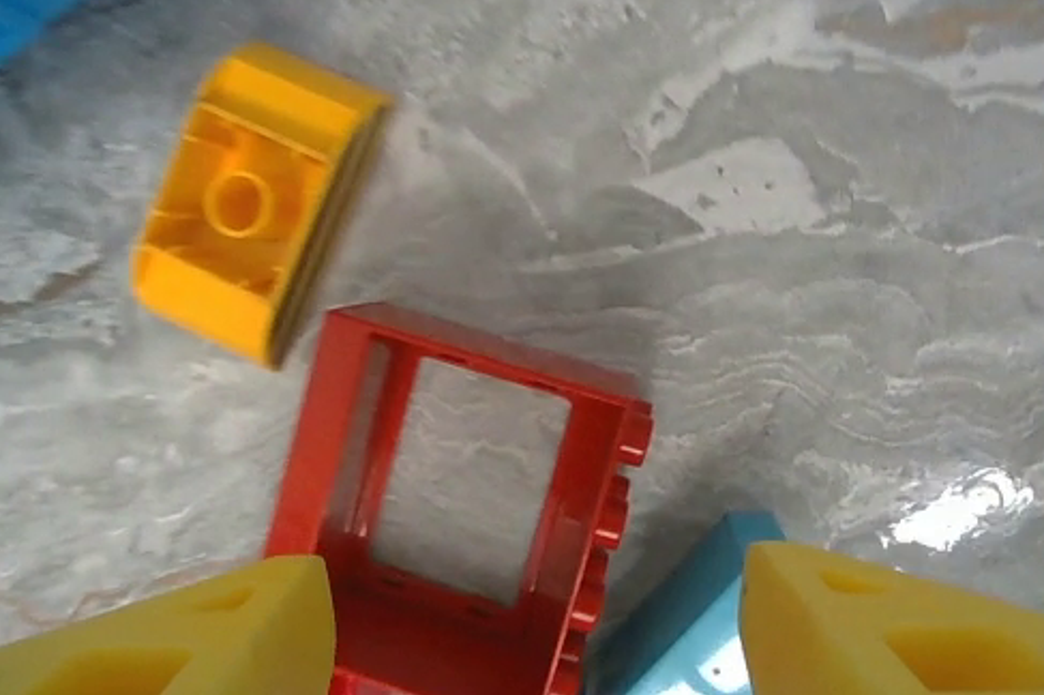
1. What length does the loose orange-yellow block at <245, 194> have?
59 mm.
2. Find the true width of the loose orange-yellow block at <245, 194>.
35 mm.
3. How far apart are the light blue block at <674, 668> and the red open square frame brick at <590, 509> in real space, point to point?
30 mm.
